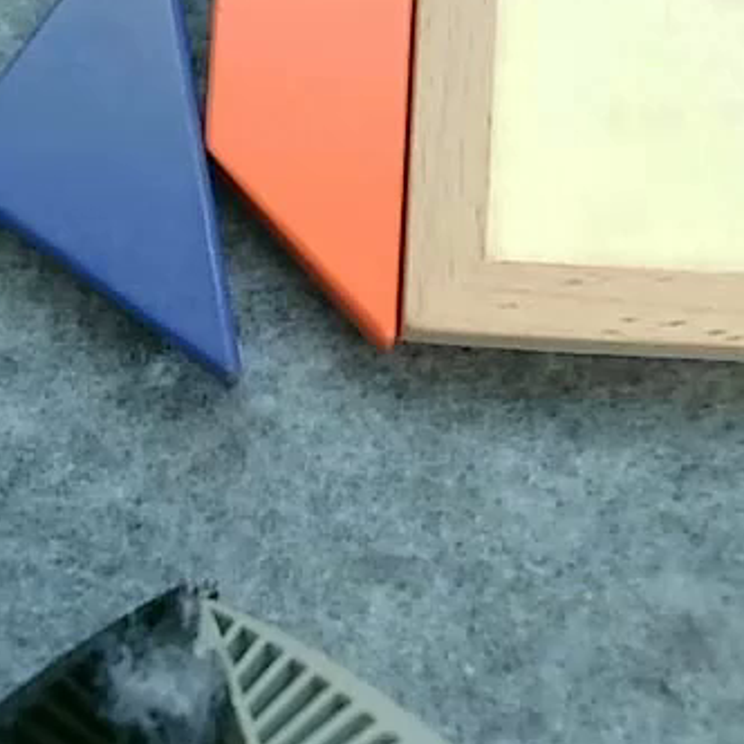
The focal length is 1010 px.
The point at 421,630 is 0 mm above the tabletop.
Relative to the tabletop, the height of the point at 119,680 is 19 mm.
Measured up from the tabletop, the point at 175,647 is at 16 mm.
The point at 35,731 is 29 mm above the tabletop.
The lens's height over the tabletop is 133 mm.
